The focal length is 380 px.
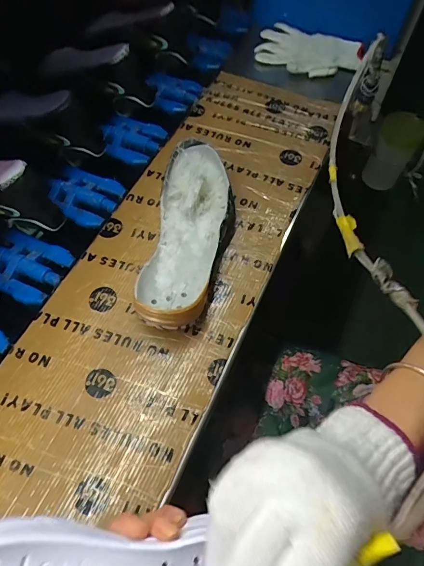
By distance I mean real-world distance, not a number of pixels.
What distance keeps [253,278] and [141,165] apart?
28.6cm

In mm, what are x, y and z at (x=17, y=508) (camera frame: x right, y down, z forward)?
(-187, 216, 366)

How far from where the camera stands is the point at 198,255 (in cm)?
47.3

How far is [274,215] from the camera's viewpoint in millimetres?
533

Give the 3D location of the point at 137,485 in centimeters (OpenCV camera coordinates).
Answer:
(-7.3, 19.7, 37.2)

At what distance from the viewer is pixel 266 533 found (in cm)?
19.1

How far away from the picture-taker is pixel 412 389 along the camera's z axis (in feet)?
0.93

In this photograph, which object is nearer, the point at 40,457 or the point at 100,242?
the point at 40,457

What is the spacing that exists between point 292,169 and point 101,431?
43.9 centimetres

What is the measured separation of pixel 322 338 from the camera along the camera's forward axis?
0.66m

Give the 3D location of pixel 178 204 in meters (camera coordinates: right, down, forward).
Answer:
(-0.043, -0.103, 0.497)

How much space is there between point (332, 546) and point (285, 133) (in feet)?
1.90

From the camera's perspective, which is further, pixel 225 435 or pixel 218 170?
pixel 225 435

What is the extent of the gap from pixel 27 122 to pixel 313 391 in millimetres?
571

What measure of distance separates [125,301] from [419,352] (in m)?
0.32

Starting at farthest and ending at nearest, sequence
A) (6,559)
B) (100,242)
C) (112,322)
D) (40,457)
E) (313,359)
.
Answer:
(313,359) > (100,242) > (112,322) > (40,457) > (6,559)

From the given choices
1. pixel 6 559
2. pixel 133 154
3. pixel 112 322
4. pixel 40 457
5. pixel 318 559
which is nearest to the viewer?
pixel 318 559

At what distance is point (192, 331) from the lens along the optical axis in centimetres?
44.8

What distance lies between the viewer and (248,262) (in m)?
0.49

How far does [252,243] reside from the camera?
50.8 cm

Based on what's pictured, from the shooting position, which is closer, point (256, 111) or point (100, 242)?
point (100, 242)

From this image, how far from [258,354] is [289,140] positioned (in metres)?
0.35

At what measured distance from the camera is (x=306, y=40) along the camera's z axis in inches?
28.44
